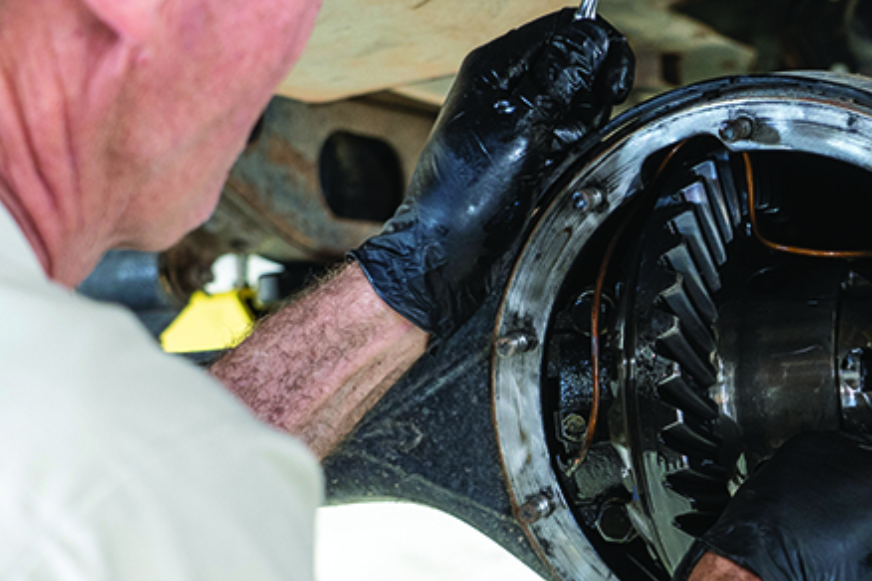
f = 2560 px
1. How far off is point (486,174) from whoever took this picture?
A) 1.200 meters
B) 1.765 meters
A) 1.200 meters
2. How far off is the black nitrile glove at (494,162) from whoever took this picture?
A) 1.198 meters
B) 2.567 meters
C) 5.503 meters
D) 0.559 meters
A) 1.198 meters
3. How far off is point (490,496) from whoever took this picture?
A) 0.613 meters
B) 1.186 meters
B) 1.186 meters
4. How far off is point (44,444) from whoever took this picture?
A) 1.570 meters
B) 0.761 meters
B) 0.761 meters
